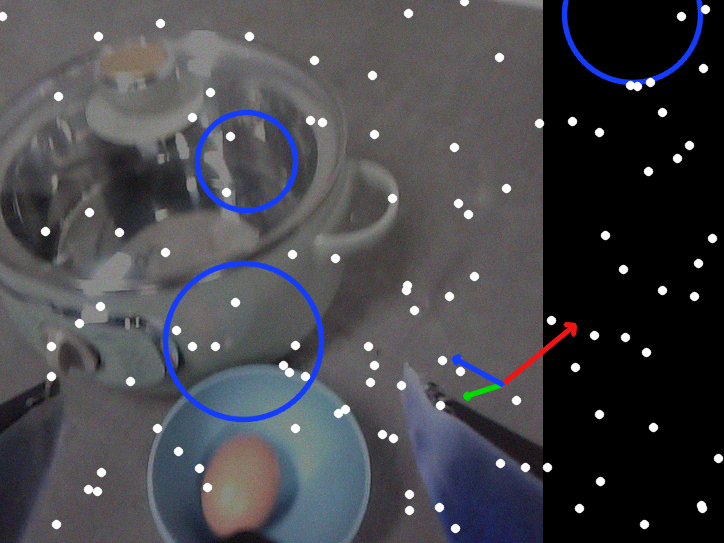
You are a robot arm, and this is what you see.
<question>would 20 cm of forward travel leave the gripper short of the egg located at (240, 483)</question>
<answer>no</answer>
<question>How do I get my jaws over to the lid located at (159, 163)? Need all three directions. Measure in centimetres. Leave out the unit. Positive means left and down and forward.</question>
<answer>[+6.5, -0.5, +35.2]</answer>
